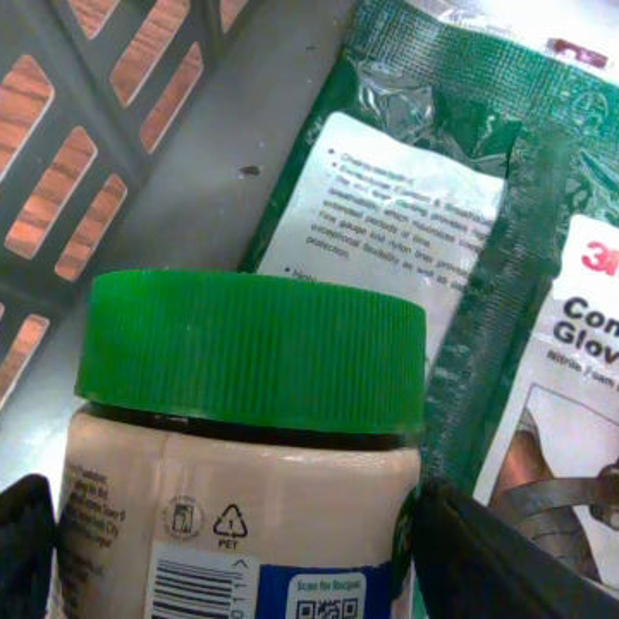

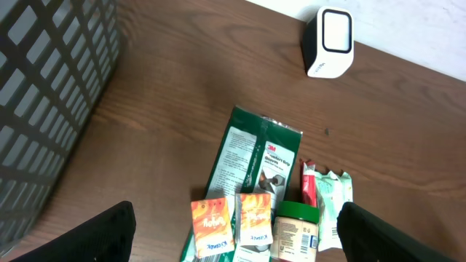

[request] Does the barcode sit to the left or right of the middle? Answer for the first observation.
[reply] Left
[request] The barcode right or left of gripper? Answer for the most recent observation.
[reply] Right
